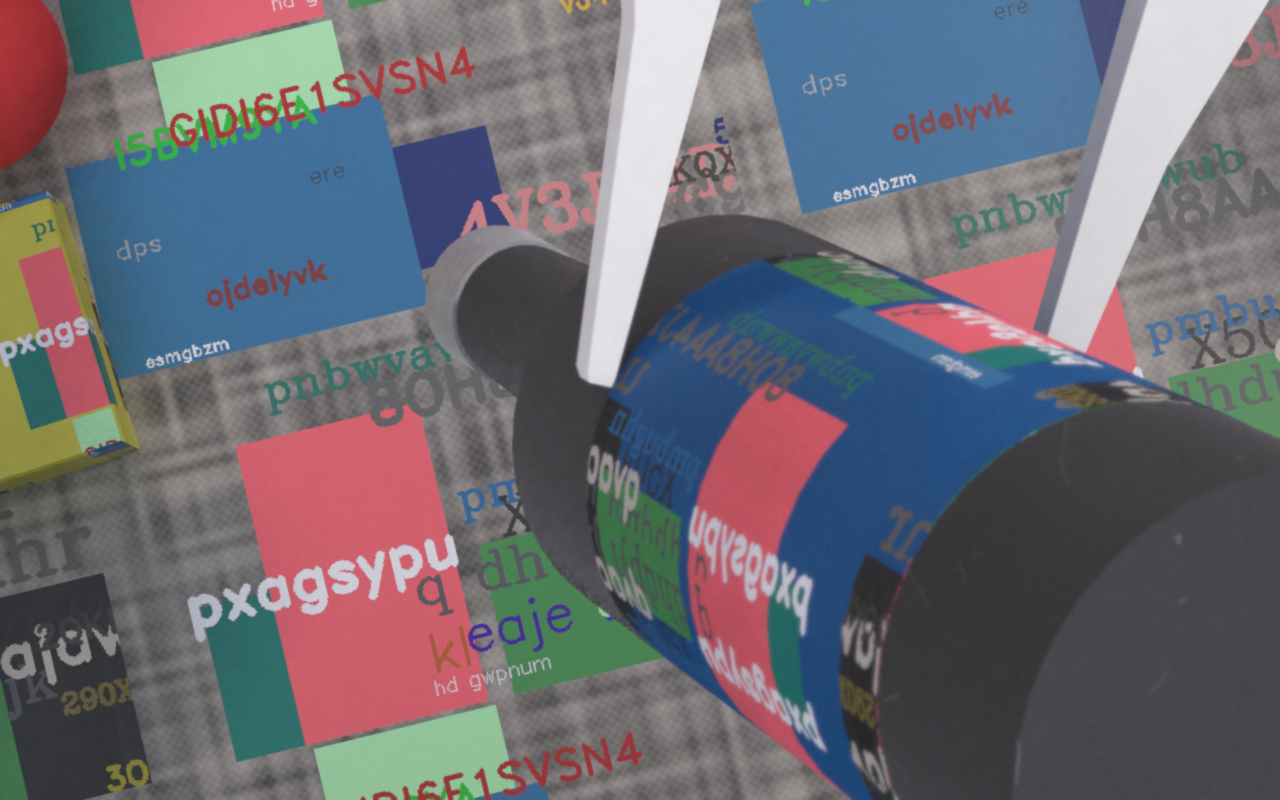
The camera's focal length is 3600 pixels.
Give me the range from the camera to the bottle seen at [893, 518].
roughly 50.0 centimetres
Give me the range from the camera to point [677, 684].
roughly 95.7 centimetres
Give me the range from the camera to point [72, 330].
roughly 93.5 centimetres
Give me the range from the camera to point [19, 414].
roughly 93.3 centimetres
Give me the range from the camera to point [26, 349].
roughly 93.5 centimetres
